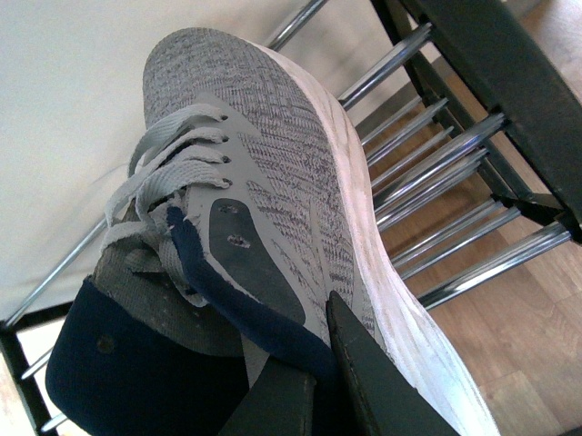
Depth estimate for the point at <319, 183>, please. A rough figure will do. Looks like 13 cm.
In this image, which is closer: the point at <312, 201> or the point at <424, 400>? It looks like the point at <424, 400> is nearer.
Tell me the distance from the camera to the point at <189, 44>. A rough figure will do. Depth: 17 cm.
